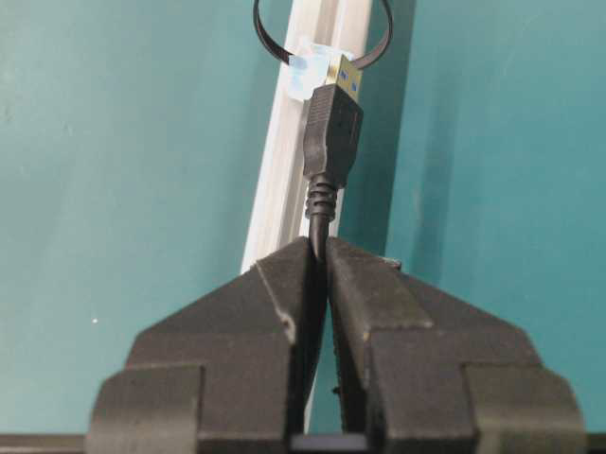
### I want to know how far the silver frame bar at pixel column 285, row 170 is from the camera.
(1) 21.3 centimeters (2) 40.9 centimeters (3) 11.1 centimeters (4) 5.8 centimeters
1

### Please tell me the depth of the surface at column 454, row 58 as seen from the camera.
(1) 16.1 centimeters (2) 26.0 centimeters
2

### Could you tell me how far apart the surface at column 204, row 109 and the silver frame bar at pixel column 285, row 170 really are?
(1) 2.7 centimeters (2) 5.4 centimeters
2

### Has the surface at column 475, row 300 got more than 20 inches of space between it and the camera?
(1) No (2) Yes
1

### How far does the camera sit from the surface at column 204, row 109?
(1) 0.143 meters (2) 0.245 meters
2

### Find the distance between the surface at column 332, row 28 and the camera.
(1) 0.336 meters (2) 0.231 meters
2

